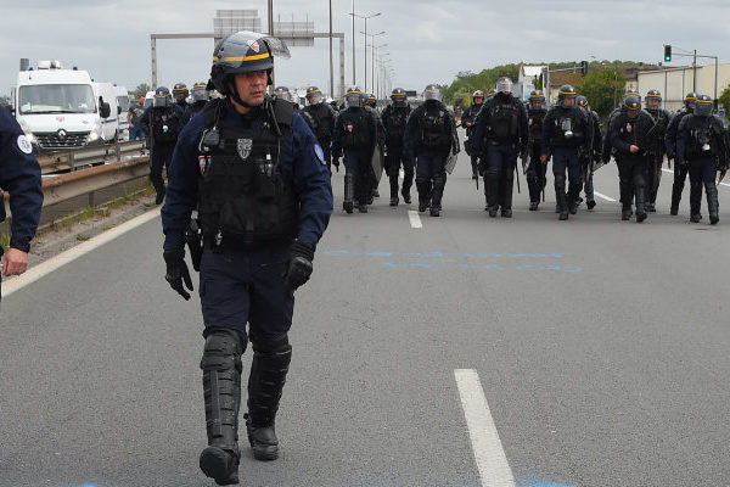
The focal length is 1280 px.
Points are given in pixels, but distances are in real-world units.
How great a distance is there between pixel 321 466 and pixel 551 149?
13.0 m

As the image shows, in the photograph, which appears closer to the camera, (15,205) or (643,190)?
(15,205)

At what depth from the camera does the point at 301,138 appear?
5133mm

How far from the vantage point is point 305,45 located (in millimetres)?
78250

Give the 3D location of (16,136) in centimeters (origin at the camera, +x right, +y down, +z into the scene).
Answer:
(-138, -42, 506)

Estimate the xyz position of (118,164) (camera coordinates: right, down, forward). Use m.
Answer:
(-3.44, -1.09, 17.88)

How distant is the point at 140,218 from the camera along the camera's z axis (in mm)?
16547

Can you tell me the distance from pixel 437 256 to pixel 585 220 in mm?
5010

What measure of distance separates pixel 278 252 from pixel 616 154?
13.1m

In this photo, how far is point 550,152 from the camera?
17766mm

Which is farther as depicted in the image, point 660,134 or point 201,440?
point 660,134

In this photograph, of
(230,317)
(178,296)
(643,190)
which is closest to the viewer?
(230,317)

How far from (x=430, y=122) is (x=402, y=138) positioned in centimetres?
198

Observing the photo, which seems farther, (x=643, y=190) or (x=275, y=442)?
(x=643, y=190)

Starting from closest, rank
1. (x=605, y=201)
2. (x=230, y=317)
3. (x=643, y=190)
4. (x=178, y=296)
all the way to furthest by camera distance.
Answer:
(x=230, y=317) → (x=178, y=296) → (x=643, y=190) → (x=605, y=201)

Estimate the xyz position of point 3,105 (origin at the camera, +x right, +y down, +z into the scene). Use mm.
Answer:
(-1442, -550, 5105)

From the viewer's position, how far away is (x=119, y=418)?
600cm

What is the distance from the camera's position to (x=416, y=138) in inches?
701

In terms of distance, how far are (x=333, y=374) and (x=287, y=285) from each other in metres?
2.00

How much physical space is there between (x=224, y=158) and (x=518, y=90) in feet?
165

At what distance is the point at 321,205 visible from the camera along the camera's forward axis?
16.8ft

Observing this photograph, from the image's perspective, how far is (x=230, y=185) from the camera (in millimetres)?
5055

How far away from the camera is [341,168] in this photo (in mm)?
31328
